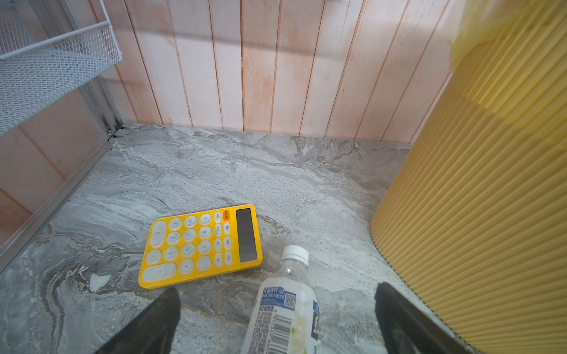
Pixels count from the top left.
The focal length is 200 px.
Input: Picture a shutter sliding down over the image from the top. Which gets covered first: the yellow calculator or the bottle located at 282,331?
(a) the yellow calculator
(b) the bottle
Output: a
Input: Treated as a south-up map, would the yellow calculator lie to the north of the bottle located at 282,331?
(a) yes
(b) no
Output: b
